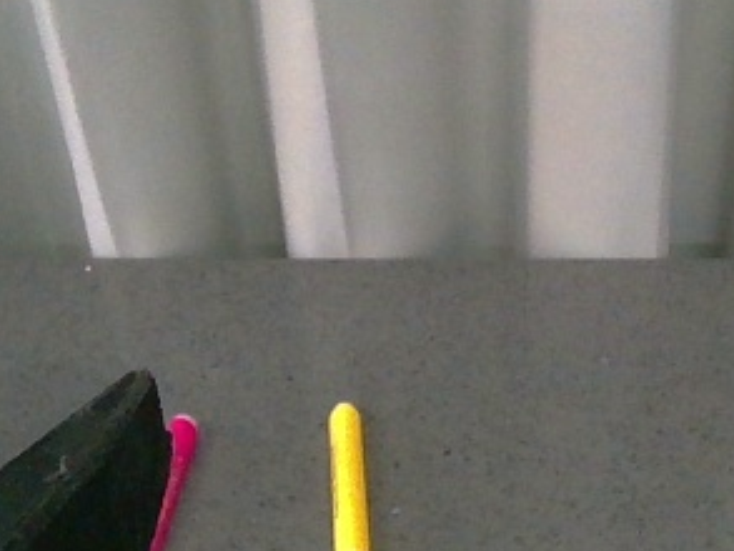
The distance between the camera and the point at (x=635, y=417) comes out to 51.6 cm.
From the lens, the point at (x=377, y=38) is about 59.8 cm away.
The Euclidean distance from the point at (x=670, y=299) to the point at (x=291, y=517) measures 26.9 cm.
The camera sees the point at (x=670, y=299) at a depth of 60.2 cm.
The distance between the camera and the point at (x=354, y=396) comes out to 54.7 cm.
The direct distance between the point at (x=321, y=399) and the point at (x=377, y=38) works out to 21.7 cm.
